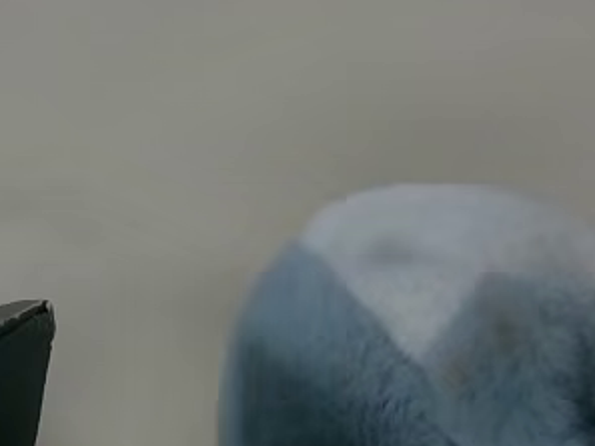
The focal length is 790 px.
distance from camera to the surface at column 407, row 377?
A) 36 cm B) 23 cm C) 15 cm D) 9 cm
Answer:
D
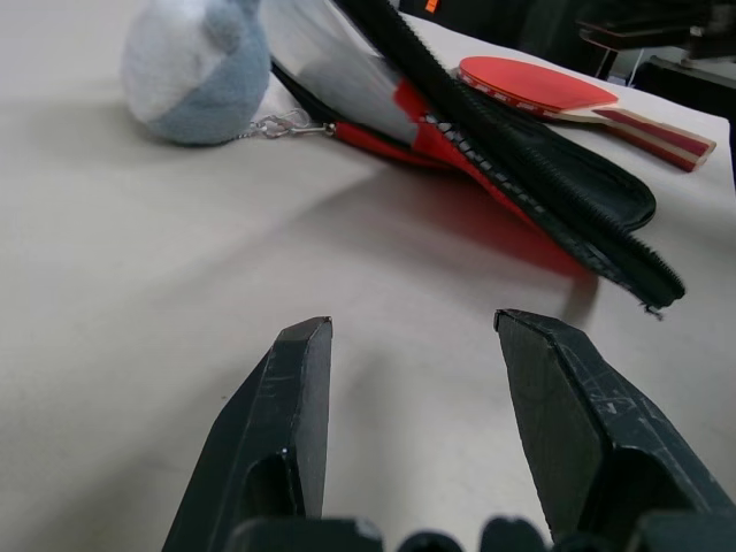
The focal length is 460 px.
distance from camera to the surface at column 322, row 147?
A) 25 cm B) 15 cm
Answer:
A
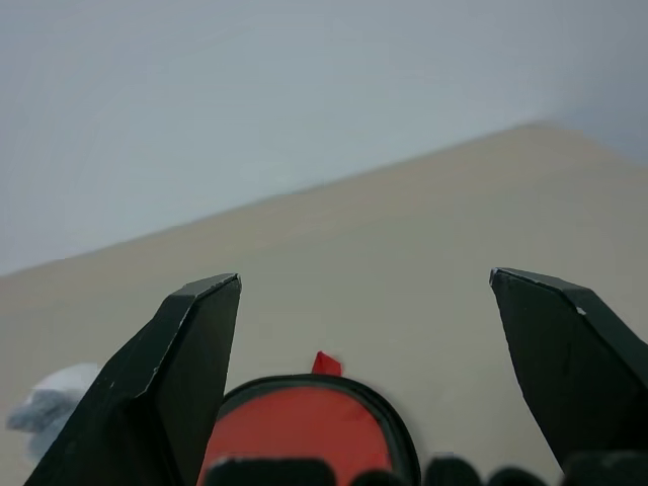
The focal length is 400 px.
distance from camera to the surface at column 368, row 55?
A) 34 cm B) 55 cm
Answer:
B
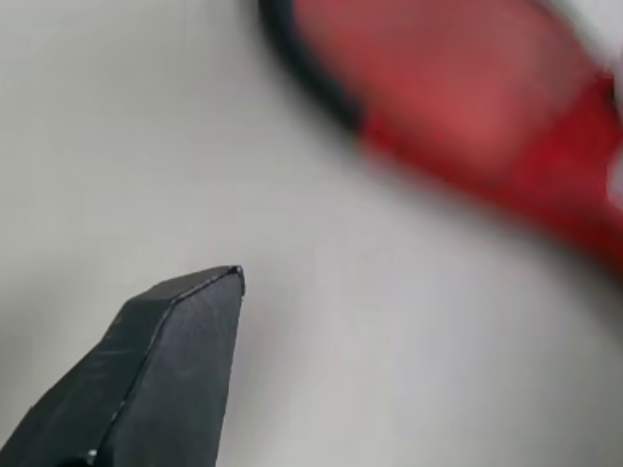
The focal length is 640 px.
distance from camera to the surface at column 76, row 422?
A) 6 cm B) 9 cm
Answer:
A
